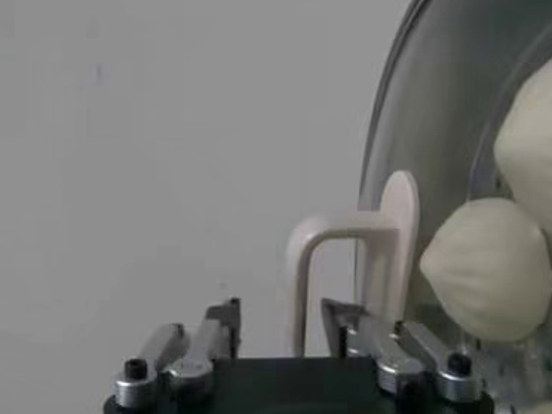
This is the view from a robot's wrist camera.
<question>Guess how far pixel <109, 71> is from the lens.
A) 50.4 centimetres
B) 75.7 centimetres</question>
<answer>A</answer>
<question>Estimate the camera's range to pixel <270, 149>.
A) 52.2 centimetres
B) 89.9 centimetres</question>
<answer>A</answer>
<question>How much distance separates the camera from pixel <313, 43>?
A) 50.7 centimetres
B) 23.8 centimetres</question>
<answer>A</answer>
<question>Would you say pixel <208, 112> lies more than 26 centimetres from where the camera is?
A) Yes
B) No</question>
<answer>A</answer>
